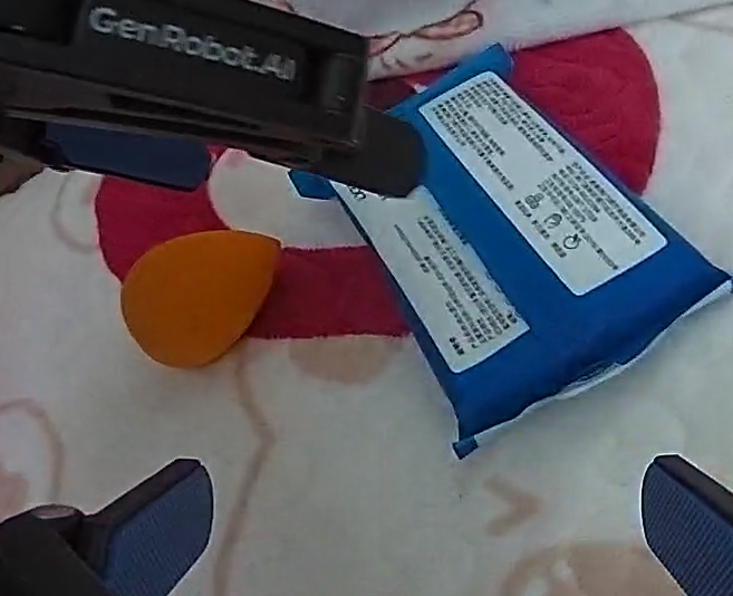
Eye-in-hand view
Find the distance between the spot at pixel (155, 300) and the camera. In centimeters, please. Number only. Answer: 24.8
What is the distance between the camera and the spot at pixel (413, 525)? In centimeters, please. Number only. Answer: 20.6
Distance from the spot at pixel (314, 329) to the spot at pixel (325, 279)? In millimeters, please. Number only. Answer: 19
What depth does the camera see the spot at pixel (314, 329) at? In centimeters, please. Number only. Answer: 25.5
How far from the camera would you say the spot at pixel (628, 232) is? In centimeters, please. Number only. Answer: 21.3
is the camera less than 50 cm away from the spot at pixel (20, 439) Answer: yes
